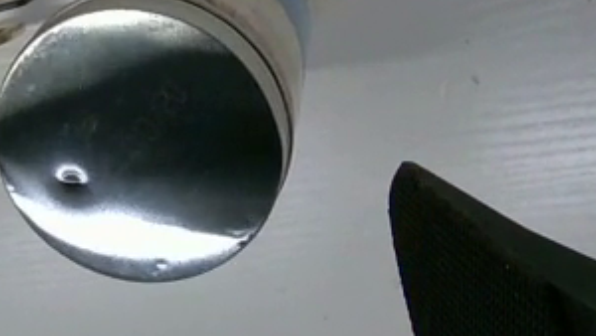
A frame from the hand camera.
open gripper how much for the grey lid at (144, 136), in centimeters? 5.6 centimeters
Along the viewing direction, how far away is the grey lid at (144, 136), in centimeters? 14.9 centimeters
